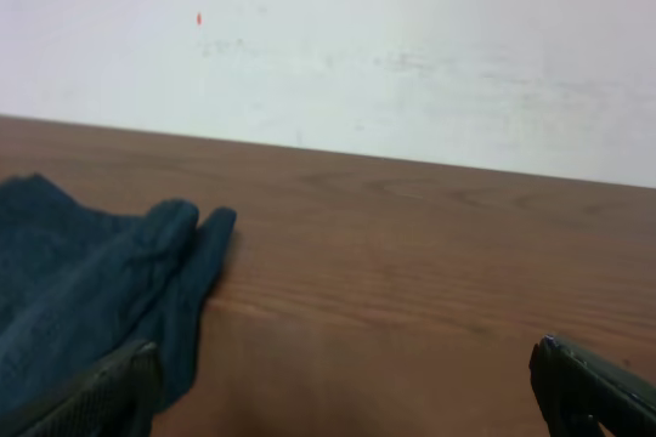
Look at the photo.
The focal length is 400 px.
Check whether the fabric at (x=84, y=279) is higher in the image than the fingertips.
yes
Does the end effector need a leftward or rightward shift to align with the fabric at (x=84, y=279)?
left
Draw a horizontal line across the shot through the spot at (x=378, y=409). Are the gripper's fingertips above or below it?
above
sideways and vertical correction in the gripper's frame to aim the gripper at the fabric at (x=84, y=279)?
16.4 cm left and 7.0 cm down
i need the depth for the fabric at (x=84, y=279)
24.5 cm
